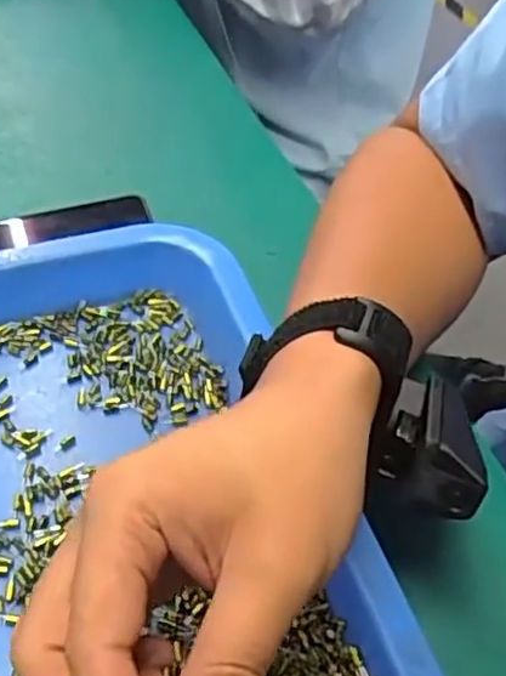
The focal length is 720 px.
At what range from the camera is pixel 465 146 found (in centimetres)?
36.9

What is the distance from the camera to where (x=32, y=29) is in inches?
24.50

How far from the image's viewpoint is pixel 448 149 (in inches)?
15.21

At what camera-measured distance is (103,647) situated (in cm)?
18.6

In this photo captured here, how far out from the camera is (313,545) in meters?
0.212

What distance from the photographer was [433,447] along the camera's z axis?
27.9 centimetres

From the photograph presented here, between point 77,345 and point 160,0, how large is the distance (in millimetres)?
428

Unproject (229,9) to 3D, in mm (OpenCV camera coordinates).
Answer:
(-27, -324, 735)

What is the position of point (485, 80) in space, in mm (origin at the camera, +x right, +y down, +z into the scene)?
(100, -113, 346)

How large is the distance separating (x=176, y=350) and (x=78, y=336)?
5.7cm

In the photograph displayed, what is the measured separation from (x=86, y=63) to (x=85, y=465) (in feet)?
1.327

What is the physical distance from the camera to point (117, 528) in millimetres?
200

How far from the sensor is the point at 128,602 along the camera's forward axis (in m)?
0.193

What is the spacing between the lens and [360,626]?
0.288 meters

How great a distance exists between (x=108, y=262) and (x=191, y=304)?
2.08 inches

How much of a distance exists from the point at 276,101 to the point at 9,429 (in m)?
0.549

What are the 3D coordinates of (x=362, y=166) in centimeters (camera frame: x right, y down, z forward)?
(5.8, -9.5, 42.5)
